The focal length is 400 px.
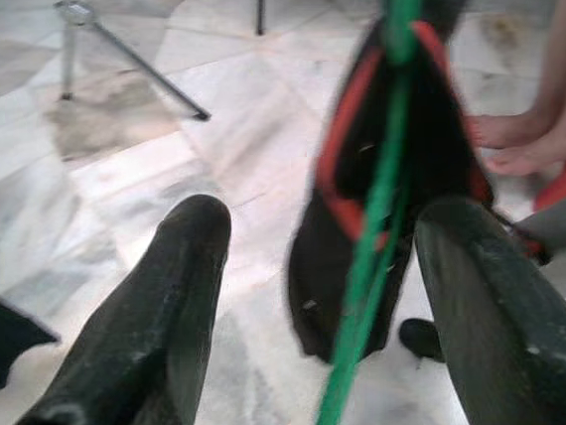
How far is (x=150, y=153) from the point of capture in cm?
102.6

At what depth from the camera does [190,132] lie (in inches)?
41.18

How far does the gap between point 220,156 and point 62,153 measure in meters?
0.429

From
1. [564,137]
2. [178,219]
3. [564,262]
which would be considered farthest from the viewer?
[564,137]

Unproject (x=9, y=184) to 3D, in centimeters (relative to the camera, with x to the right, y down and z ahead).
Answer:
(-69.8, -7.2, 101.9)

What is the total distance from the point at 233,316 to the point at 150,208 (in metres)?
0.336

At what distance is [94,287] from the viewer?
87.5 cm

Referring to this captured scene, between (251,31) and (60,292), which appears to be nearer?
(60,292)

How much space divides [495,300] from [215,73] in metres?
1.173

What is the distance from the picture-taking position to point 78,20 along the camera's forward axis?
0.849 meters

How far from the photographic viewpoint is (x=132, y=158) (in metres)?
1.025

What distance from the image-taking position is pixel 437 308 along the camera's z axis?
0.090 meters

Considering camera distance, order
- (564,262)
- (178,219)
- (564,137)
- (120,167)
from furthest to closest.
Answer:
(120,167) > (564,137) > (564,262) > (178,219)

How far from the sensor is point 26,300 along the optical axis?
874 millimetres

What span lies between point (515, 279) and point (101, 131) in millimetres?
1163

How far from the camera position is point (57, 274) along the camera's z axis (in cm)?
89.6

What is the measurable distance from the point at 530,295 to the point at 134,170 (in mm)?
1039

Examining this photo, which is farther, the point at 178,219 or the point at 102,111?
the point at 102,111

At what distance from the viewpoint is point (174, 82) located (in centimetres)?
113.6

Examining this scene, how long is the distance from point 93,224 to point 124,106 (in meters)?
0.363

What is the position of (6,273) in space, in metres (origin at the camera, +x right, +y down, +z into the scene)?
(-0.625, 0.138, 0.908)

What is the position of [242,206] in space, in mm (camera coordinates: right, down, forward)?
(-94, -15, 940)

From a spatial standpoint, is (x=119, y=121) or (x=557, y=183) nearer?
(x=557, y=183)
